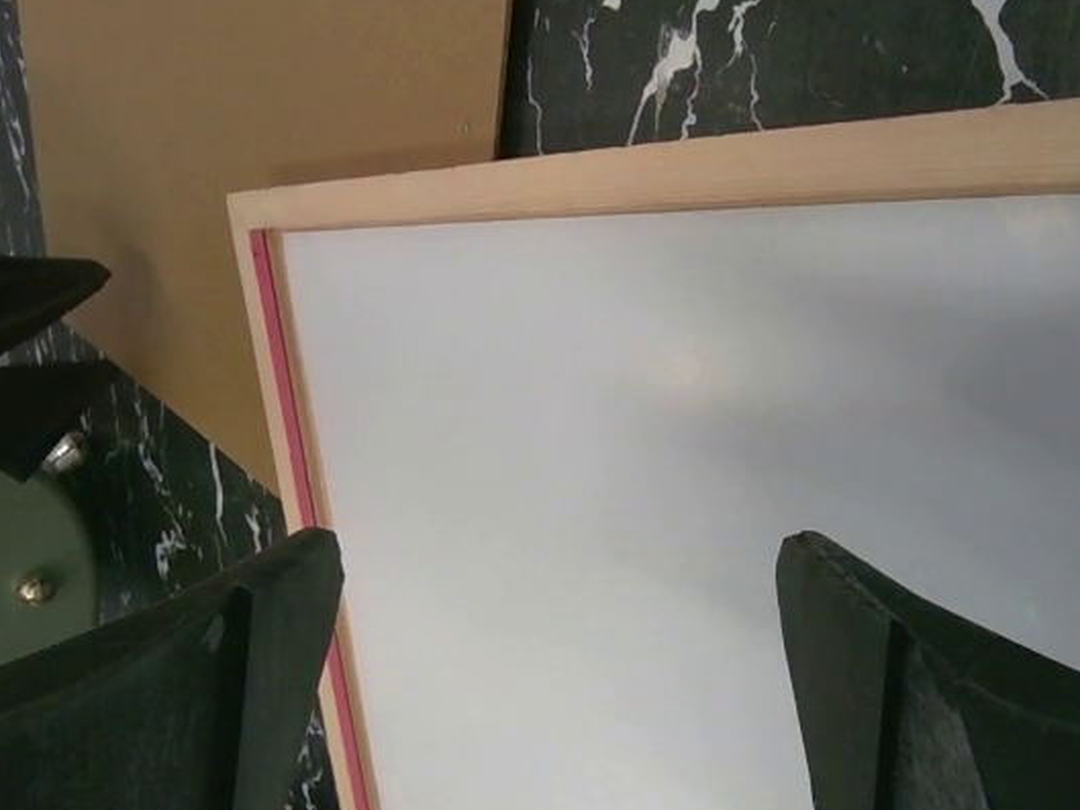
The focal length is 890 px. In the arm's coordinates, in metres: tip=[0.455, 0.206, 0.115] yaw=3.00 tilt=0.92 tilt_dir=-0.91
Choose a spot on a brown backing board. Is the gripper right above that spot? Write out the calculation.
Brown backing board: pixel (276, 64)
Where the gripper would land: (829, 433)
Gap right in the image ≈ -0.237 m
Gap up in the image ≈ 0.103 m
Image right, in the arm's axes = (cos(yaw), sin(yaw)) = (cos(3.00), sin(3.00)) = (-0.990, 0.141)
Image up, in the arm's axes = (-sin(yaw), cos(yaw)) = (-0.141, -0.990)
Move = gap right · image right + gap up · image up = -0.237 · (-0.990, 0.141) + 0.103 · (-0.141, -0.990) = (0.220, -0.135) m
Target = tip + move = (0.455, 0.206) + (0.220, -0.135) = (0.675, 0.071) m
Length of the move = √(0.220² + (-0.135)²) = 0.258 m
Lined up (within 0.02 m)? 0.258 ≥ 0.02, so no
